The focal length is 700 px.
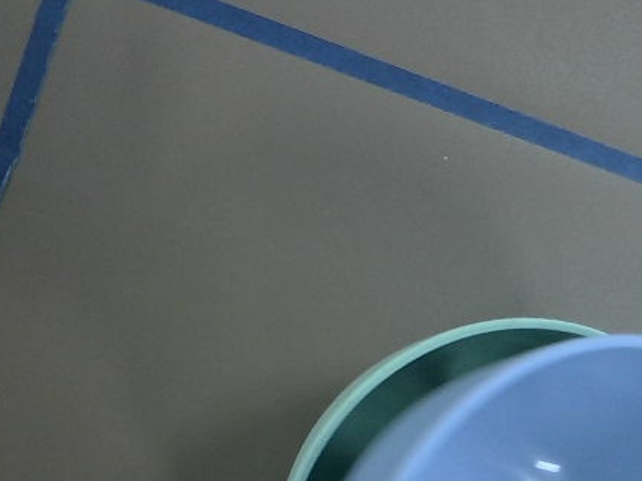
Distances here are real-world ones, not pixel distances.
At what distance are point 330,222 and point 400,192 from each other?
3.0 centimetres

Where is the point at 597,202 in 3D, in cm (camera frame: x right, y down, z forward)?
(11.2, -1.5, 29.0)

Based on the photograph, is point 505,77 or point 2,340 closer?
point 2,340

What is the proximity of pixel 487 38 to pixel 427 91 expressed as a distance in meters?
0.034

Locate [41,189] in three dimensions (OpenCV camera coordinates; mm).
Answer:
(-100, -18, 248)

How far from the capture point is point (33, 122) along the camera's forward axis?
0.817 feet

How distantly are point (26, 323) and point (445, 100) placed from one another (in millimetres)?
178

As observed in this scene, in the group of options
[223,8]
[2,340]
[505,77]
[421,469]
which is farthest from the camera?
[505,77]

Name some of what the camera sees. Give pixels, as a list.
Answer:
- green bowl [394, 398]

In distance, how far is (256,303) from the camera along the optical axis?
0.856ft

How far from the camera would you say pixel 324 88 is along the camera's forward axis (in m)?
0.271

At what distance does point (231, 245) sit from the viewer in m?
0.260

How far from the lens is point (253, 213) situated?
0.262 metres

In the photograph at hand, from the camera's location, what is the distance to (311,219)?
0.875ft

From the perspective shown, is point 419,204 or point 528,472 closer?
point 528,472

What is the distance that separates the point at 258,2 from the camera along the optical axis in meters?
0.268

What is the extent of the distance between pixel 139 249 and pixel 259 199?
4.8cm

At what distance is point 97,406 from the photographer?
0.247 metres
